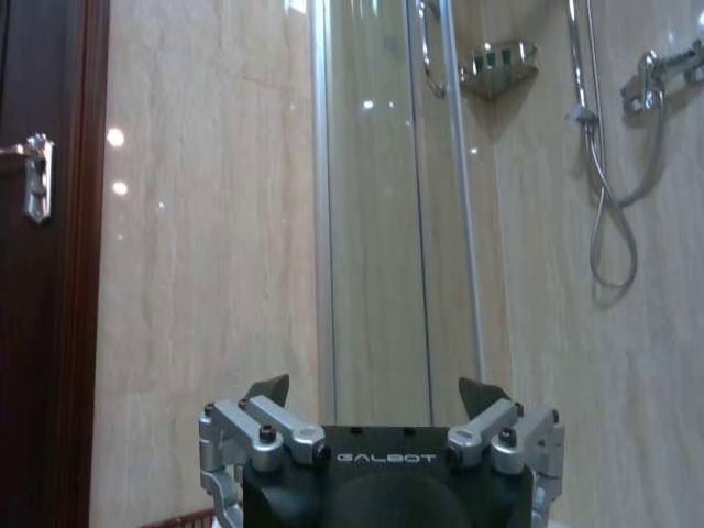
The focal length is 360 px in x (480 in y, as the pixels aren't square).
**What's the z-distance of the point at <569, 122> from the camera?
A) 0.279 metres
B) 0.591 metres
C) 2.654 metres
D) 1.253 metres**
D)

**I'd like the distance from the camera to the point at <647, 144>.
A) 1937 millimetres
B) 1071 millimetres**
B)

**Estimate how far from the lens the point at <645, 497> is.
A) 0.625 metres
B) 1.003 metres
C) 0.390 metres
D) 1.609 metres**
B)

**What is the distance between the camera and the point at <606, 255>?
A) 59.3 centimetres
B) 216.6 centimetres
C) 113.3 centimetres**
C)

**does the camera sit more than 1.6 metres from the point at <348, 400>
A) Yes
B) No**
B)

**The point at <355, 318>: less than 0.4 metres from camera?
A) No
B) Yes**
A)

